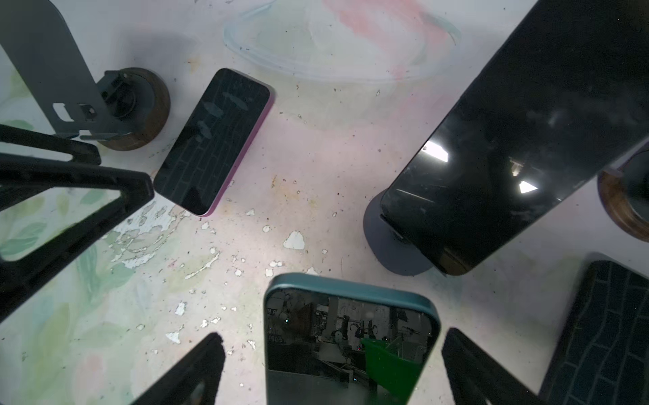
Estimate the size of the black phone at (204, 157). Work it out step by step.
Actual size ≈ 14.8 cm
Edges: (178, 204), (250, 78)
Size in pixels = sqrt((250 - 178)^2 + (204 - 78)^2) = 145 px
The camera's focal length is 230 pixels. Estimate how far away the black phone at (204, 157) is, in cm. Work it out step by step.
Distance from the camera = focal length * actual size / size in pixels = 230 * 14.8 / 145 = 23.5 cm
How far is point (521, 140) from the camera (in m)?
0.122
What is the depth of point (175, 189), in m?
0.237
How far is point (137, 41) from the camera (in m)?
0.280
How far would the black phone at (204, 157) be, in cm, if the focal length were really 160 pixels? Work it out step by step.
Distance from the camera = focal length * actual size / size in pixels = 160 * 14.8 / 145 = 16.3 cm
